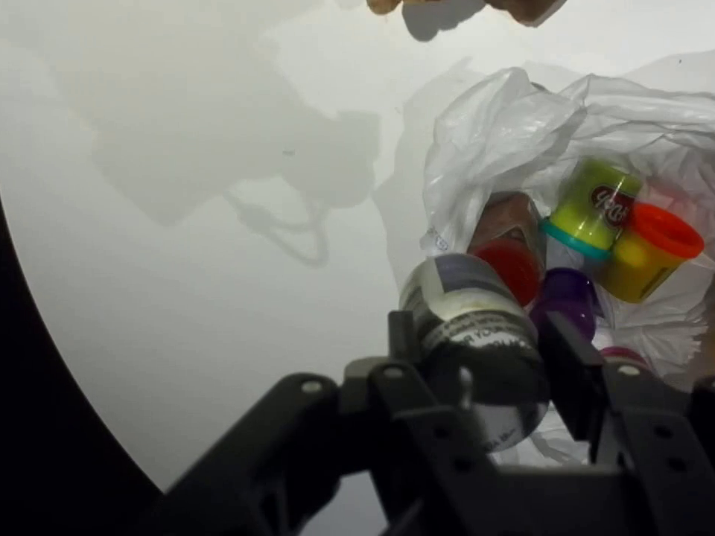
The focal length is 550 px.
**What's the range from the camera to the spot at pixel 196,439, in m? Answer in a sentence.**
In this image, the depth of the spot at pixel 196,439 is roughly 0.628 m.

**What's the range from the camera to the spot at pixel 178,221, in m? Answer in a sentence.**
In this image, the depth of the spot at pixel 178,221 is roughly 0.512 m.

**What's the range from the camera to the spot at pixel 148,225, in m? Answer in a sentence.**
In this image, the depth of the spot at pixel 148,225 is roughly 0.525 m.

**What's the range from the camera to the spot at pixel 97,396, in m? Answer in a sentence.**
In this image, the depth of the spot at pixel 97,396 is roughly 0.652 m.

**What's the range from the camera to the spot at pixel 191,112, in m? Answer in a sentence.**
In this image, the depth of the spot at pixel 191,112 is roughly 0.462 m.

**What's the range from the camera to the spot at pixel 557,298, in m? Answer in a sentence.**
In this image, the depth of the spot at pixel 557,298 is roughly 0.368 m.

